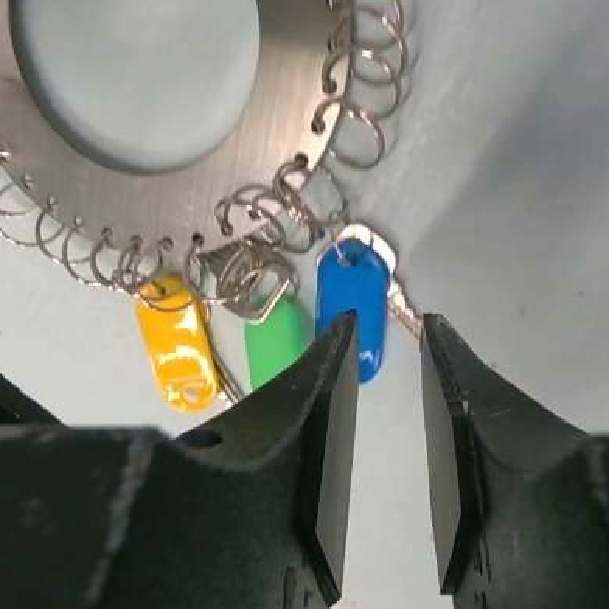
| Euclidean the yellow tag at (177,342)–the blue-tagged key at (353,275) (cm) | 6.9 |
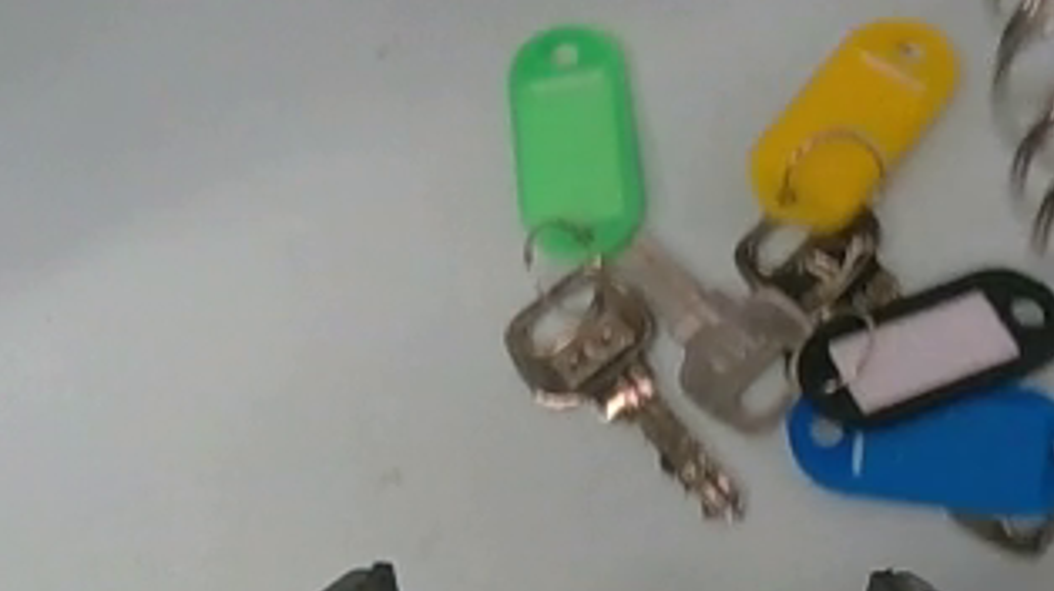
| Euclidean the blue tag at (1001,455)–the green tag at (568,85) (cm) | 10.4 |
